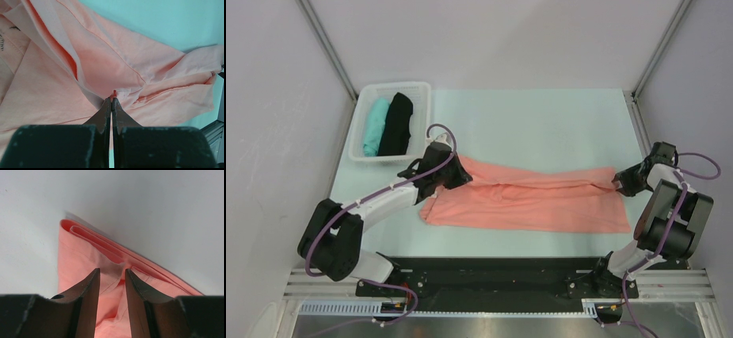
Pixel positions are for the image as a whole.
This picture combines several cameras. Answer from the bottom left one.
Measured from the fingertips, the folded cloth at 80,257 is 47 millimetres away.
